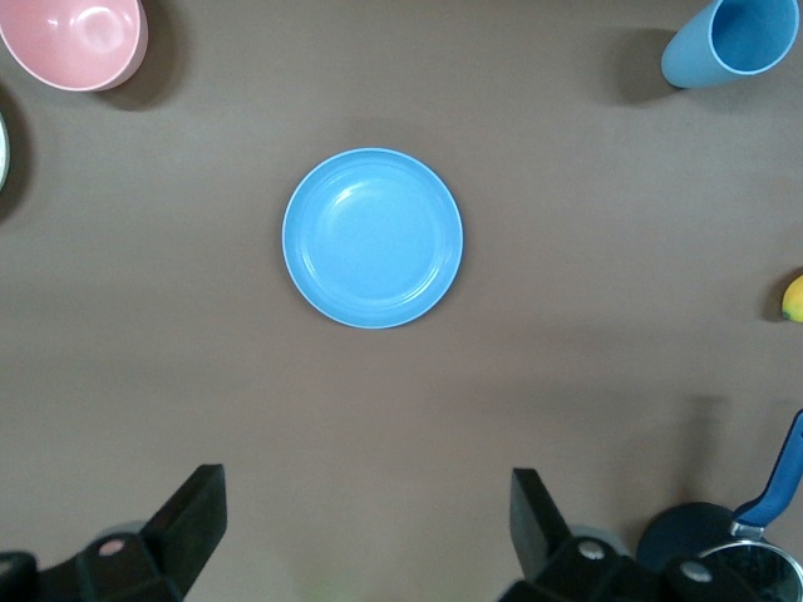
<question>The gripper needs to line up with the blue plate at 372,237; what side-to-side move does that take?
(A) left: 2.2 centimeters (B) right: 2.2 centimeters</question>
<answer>A</answer>
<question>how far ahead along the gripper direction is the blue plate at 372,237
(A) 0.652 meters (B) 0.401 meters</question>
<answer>B</answer>
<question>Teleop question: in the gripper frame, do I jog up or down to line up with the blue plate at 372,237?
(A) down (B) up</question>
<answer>B</answer>
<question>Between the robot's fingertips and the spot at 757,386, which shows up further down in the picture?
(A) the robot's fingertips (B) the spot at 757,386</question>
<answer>A</answer>
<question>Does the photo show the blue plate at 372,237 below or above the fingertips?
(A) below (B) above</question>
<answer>B</answer>
